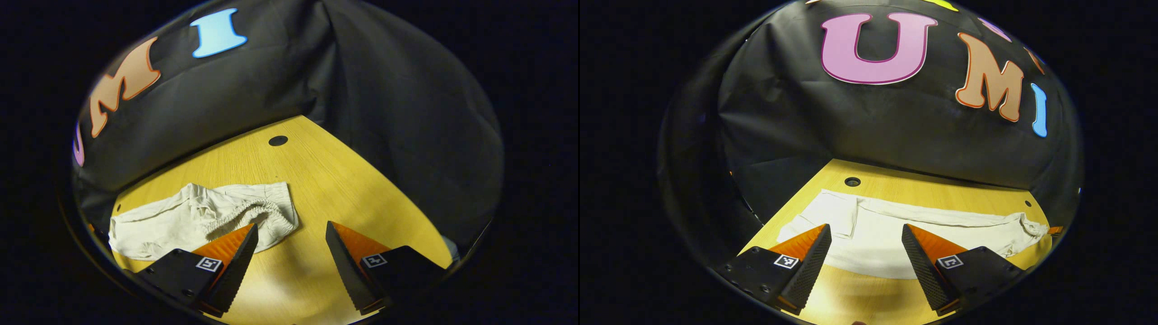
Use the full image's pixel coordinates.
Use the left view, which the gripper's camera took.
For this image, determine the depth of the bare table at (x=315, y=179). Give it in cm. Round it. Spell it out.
twenty-eight centimetres
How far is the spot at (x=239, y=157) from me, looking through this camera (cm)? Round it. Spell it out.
thirty-eight centimetres
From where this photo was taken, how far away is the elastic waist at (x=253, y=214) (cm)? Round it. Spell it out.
twenty centimetres
